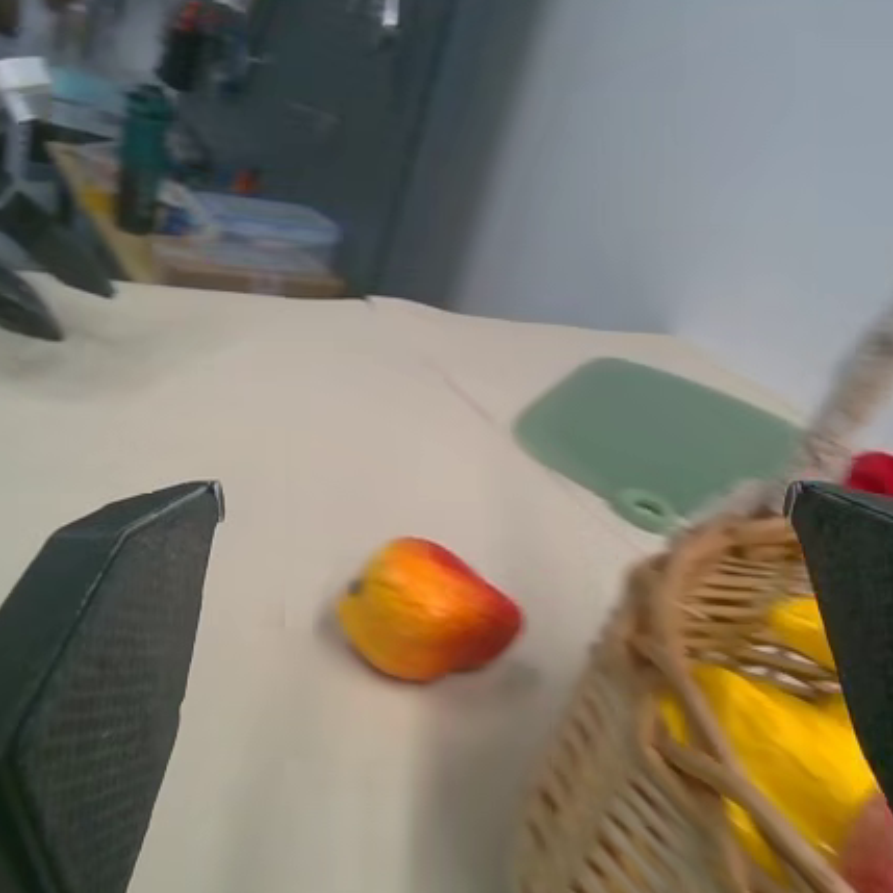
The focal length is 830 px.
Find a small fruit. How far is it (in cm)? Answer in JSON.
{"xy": [427, 608], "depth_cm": 29.6}
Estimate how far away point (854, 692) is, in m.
0.088
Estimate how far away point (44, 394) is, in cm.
43.4
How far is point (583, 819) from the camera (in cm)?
20.4
